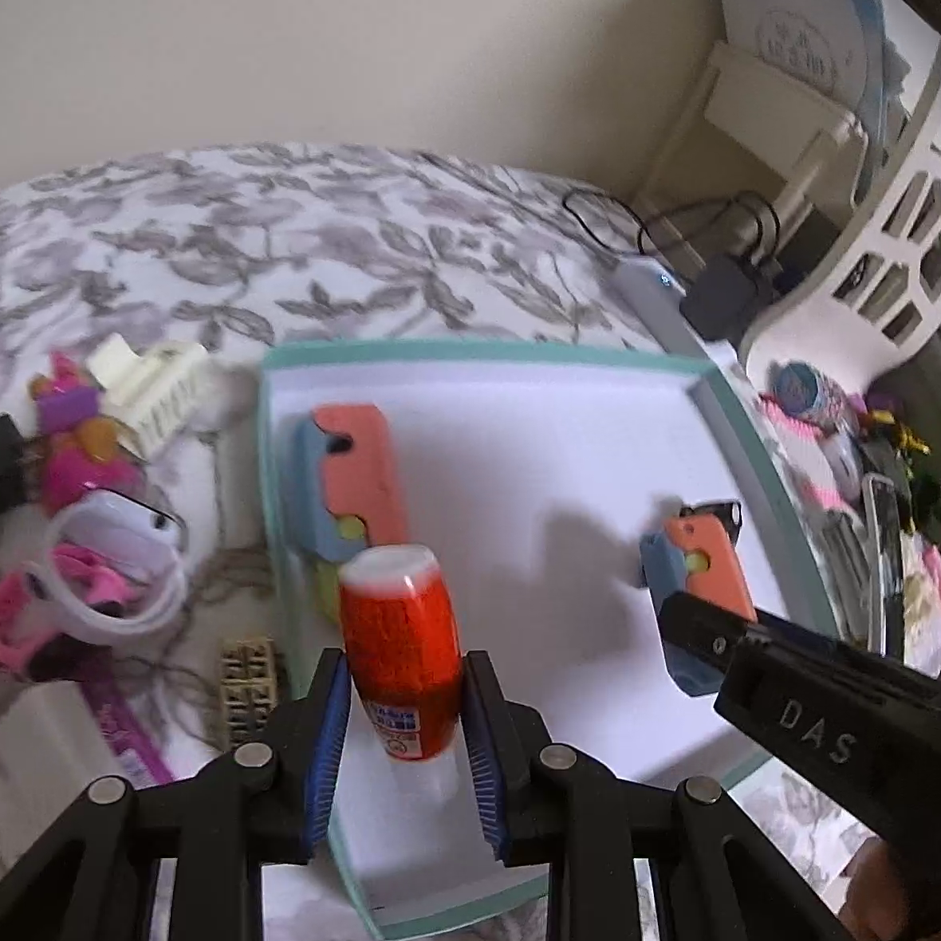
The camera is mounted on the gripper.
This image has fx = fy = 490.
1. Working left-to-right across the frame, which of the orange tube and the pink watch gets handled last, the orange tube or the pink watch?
the orange tube
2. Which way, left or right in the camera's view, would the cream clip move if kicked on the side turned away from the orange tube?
right
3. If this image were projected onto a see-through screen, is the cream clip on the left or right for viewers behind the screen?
right
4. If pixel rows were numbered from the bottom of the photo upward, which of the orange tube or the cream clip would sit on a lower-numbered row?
the orange tube
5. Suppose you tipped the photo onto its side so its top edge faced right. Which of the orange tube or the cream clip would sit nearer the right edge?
the cream clip
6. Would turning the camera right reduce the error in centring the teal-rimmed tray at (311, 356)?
no
